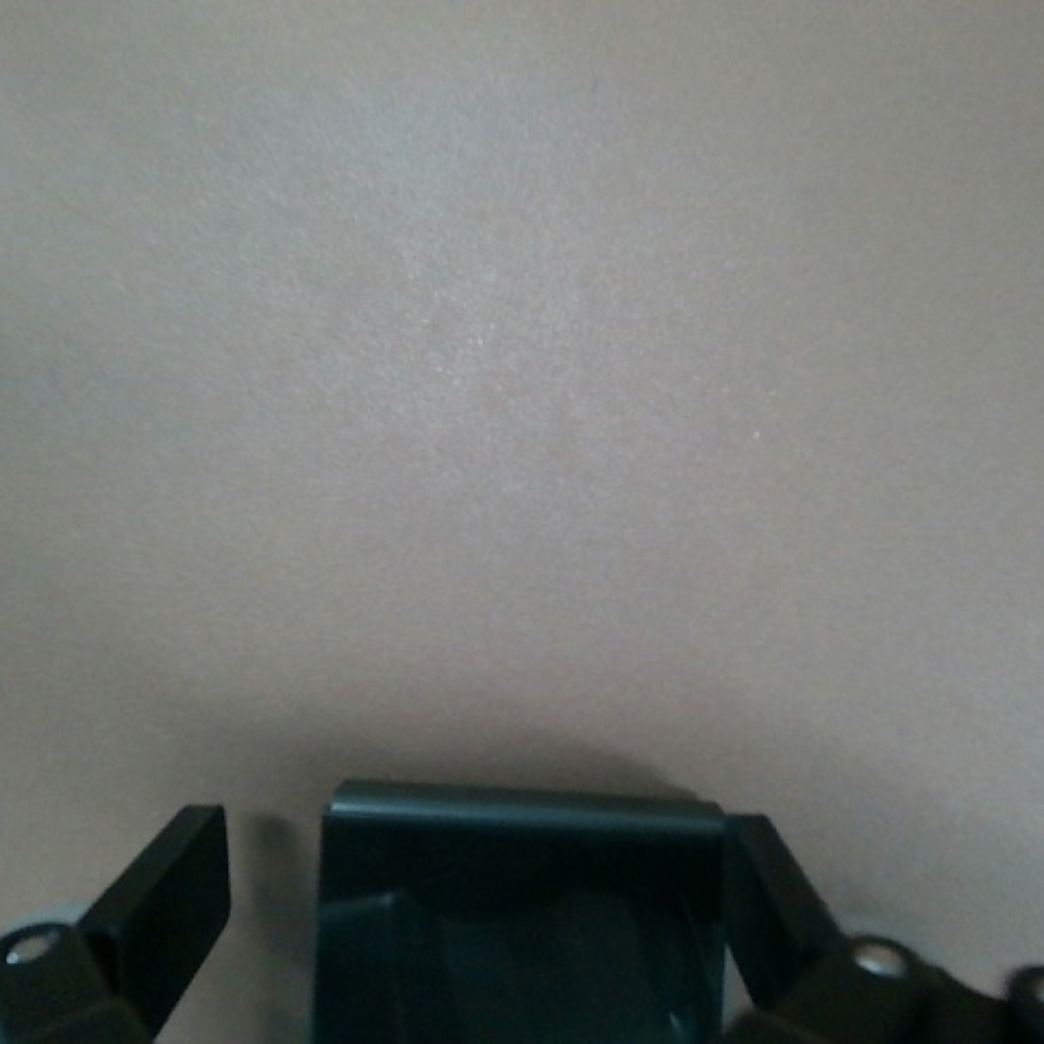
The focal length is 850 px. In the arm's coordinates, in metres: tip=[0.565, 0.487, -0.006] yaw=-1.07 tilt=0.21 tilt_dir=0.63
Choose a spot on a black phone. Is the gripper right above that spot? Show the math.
Black phone: pixel (523, 903)
Where the gripper would land: (482, 831)
Gap right in the image ≈ 0.008 m
Gap up in the image ≈ -0.007 m
Image right, in the arm's axes = (cos(yaw), sin(yaw)) = (cos(-1.07), sin(-1.07)) = (0.480, -0.877)
Image up, in the arm's axes = (-sin(yaw), cos(yaw)) = (0.877, 0.480)
Move = gap right × image right + gap up × image up = 0.008 × (0.480, -0.877) + (-0.007) × (0.877, 0.480) = (-0.002, -0.010) m
New position = tip + move = (0.565, 0.487) + (-0.002, -0.010) = (0.563, 0.477) m
Length of the move = √((-0.002)² + (-0.010)²) = 0.010 m
Lined up (within 0.02 m)? 0.010 < 0.02, so yes
